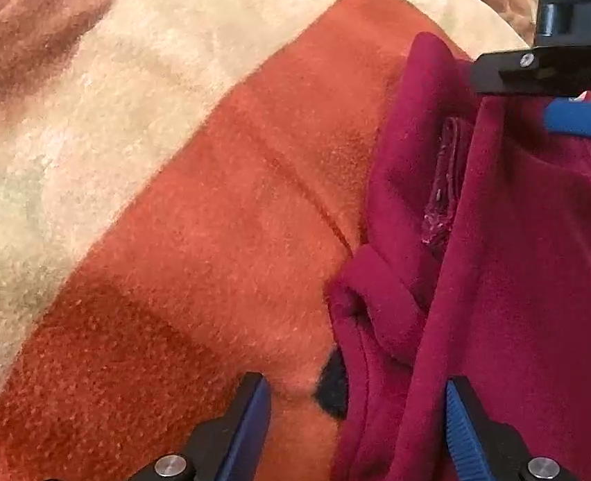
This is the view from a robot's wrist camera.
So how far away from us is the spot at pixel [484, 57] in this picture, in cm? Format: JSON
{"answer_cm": 15.2}
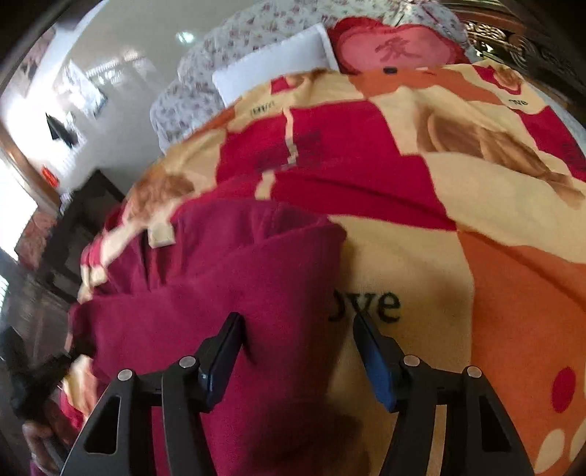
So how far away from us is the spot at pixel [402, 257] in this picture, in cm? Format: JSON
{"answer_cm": 12.0}
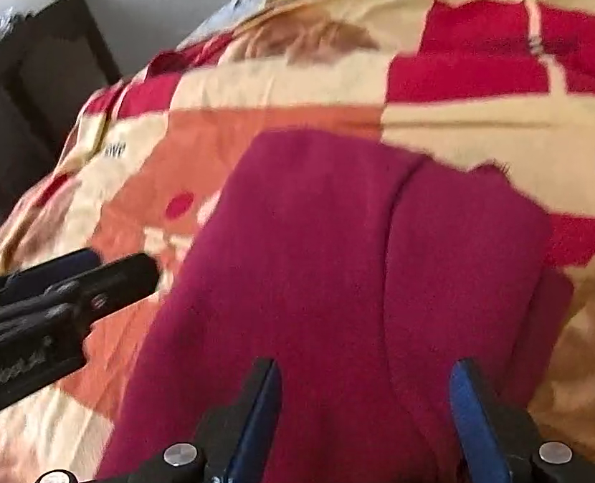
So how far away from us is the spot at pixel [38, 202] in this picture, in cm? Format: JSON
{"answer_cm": 50.1}
